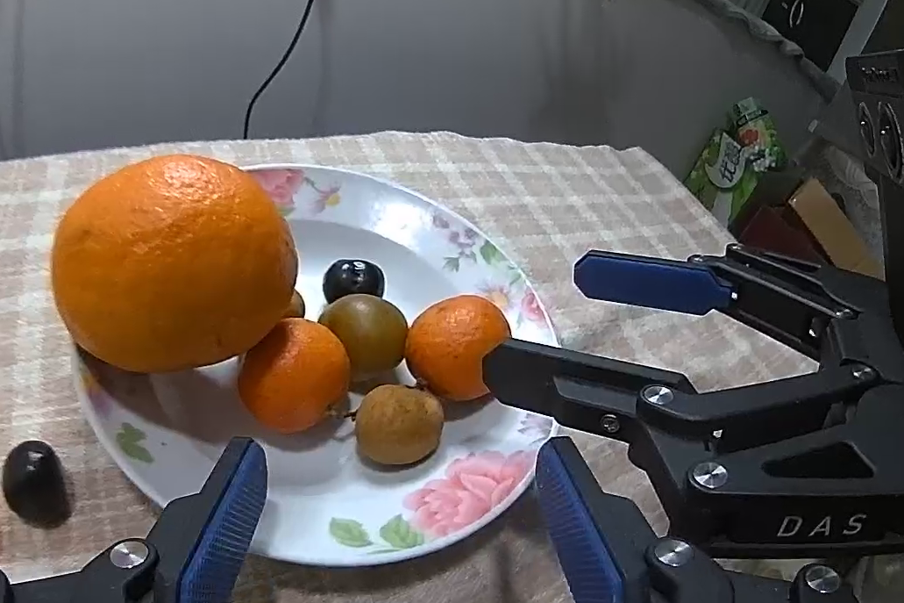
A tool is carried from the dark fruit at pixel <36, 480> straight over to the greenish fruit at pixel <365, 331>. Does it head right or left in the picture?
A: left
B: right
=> B
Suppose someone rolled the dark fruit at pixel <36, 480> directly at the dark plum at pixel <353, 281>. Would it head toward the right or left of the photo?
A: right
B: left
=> A
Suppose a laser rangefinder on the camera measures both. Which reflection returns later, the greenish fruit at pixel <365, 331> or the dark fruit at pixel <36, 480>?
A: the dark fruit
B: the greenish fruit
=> B
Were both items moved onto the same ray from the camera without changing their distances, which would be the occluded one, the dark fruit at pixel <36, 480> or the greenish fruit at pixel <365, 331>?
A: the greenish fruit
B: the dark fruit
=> A
